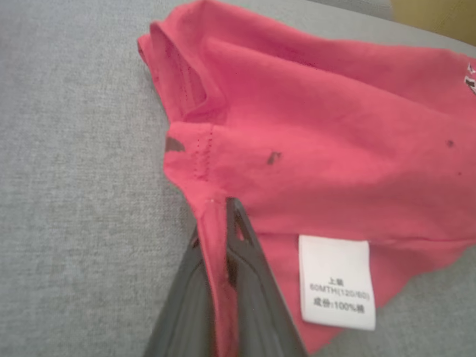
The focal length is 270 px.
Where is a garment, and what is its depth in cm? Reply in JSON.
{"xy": [384, 145], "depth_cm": 10.0}
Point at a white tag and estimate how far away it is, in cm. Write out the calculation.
Pixel: (338, 304)
Edge pixels: (335, 238), (339, 326)
Span in pixels = sqrt((339 - 335)^2 + (326 - 238)^2) = 88 px
Actual span ≈ 3.1 cm
Depth = focal length * actual span / span in pixels = 270 * 3.1 / 88 = 9.5 cm
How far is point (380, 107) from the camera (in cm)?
10.2
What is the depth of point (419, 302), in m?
0.118
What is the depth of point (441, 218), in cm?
10.3
